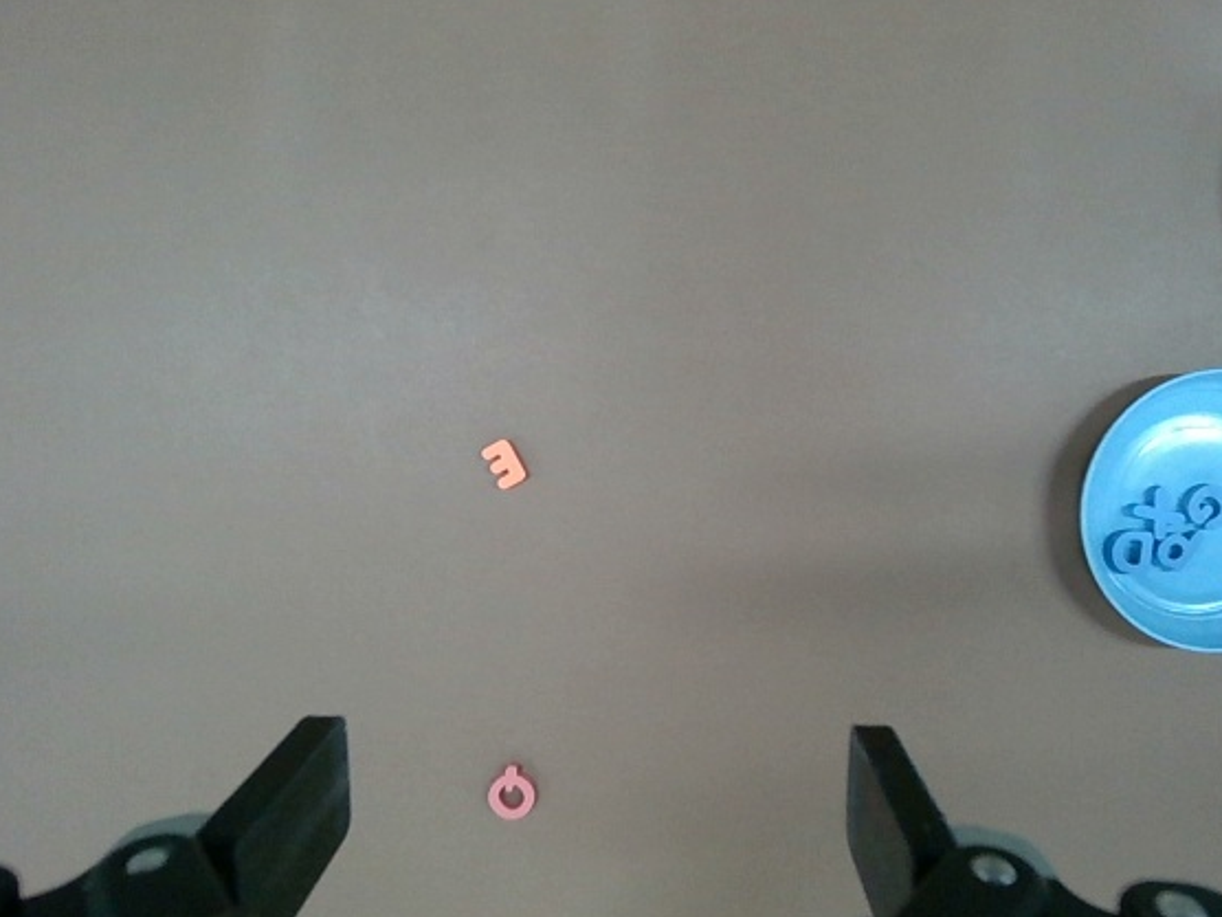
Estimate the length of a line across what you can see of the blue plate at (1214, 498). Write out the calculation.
Physical size ≈ 19.9 cm
Edges: (1215, 370), (1215, 649)
Size in the image = 649 − 370 = 279 px
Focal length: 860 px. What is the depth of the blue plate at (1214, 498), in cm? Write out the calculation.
Depth = focal length × physical size / size in the image = 860 × 19.9 / 279 = 61.3 cm
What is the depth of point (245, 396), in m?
0.598
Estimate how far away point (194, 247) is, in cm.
59.3
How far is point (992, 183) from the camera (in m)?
0.603
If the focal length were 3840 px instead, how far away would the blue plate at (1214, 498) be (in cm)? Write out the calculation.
Depth = focal length × physical size / size in the image = 3840 × 19.9 / 279 = 273.9 cm
